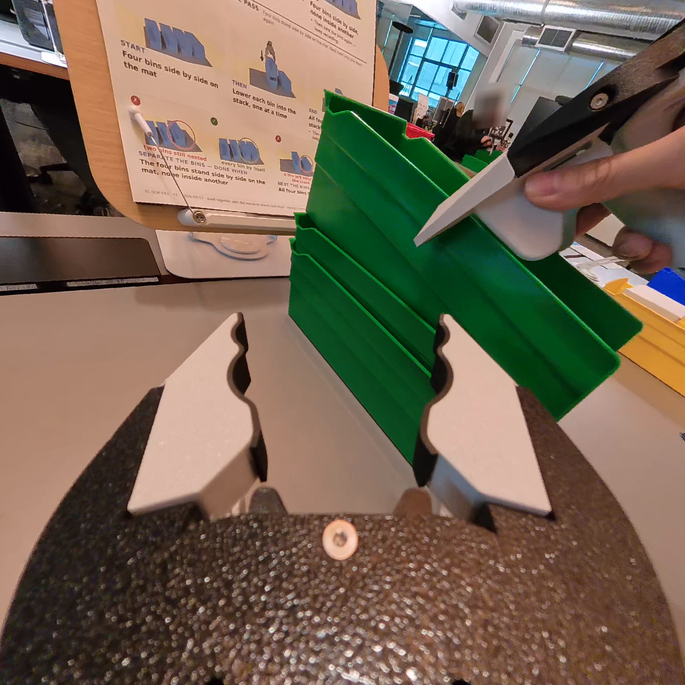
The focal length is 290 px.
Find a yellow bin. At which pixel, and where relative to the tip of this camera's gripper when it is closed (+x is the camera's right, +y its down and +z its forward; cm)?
(656, 333), offset (63.3, -0.3, 42.7)

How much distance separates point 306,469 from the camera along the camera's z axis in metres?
0.24

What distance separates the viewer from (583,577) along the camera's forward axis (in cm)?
4.9

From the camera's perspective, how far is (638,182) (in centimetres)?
13.0

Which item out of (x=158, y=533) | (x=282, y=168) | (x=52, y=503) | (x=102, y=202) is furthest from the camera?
(x=102, y=202)

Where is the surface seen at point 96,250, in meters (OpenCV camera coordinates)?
(-0.312, -0.117, 0.364)

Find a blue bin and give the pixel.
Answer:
(667, 285)

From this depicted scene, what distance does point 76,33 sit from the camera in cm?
22.0

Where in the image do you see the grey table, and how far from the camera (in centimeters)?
[111,370], 25.6 centimeters

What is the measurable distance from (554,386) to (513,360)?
2.5cm

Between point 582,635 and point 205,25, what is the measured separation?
1.392 ft

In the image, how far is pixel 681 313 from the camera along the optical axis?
62.5 cm

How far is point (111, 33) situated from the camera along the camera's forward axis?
0.23 m

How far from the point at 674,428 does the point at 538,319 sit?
1.790ft

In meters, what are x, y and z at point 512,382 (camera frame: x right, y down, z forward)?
(0.053, 0.013, 0.090)

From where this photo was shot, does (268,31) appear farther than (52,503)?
Yes

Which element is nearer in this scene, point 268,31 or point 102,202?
point 268,31

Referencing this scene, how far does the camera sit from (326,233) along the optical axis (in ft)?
0.89

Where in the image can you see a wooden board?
(108,166)

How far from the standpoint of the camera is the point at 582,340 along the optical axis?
150 mm
